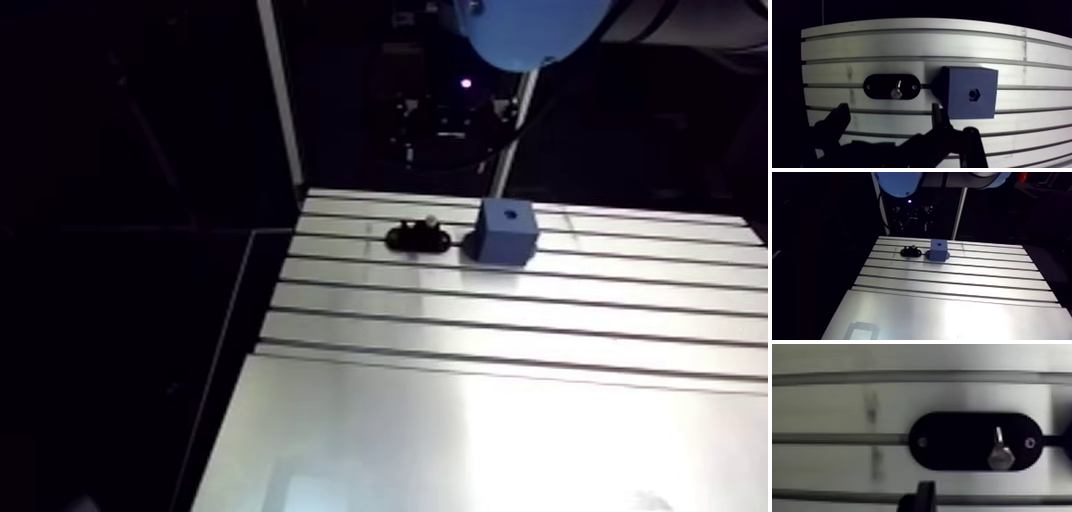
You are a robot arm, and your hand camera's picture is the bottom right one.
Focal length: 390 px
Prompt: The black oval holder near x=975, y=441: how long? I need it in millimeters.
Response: 105 mm

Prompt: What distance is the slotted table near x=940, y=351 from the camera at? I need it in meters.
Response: 0.298 m

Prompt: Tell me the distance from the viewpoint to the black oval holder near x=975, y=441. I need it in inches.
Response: 11.6 in

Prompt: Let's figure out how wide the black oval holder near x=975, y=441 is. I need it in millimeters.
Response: 44 mm

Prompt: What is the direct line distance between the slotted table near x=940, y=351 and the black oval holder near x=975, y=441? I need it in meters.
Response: 0.075 m

